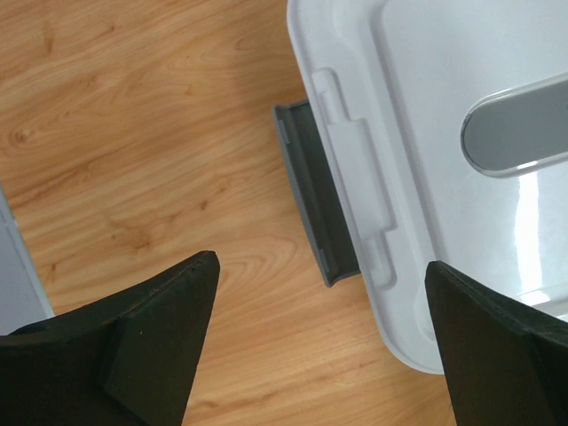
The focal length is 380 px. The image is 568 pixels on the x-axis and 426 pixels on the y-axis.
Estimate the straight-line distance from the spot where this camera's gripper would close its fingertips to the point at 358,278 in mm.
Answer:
198

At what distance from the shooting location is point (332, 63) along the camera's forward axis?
0.569 feet

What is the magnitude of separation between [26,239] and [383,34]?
373 millimetres

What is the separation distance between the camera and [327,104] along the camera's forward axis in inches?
7.03

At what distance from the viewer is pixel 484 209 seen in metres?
0.165

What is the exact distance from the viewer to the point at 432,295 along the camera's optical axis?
0.134m

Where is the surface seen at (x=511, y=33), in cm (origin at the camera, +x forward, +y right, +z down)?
(15.5, 9.8, -7.8)

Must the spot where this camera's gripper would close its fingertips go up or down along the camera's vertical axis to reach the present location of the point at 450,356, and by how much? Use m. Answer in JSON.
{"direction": "down", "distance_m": 0.025}

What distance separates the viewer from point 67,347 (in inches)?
2.67

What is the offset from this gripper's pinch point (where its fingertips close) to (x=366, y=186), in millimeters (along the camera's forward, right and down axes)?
(29, 25, -32)

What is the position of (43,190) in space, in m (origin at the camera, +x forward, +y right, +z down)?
(0.375, -0.221, -0.021)

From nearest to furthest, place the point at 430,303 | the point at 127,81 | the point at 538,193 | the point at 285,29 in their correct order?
1. the point at 430,303
2. the point at 538,193
3. the point at 285,29
4. the point at 127,81

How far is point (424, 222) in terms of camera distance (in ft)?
0.568

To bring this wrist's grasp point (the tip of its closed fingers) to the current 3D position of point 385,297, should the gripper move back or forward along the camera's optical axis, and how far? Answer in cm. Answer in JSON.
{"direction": "forward", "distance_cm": 3.8}

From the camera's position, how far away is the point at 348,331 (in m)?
0.343

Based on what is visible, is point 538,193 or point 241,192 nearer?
point 538,193

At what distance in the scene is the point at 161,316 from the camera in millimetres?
103

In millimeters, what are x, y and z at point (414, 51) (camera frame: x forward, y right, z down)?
(164, 58, -71)

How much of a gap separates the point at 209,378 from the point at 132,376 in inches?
12.02

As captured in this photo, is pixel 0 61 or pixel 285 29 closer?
pixel 285 29

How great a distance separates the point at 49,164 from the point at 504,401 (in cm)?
40.3

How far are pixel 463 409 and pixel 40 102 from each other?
0.409 m

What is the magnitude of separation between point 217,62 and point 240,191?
11.3 cm

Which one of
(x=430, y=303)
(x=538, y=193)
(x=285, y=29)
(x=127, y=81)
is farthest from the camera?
(x=127, y=81)

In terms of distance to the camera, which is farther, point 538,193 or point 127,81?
point 127,81

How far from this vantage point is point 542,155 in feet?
0.518

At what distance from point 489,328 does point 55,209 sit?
389 mm
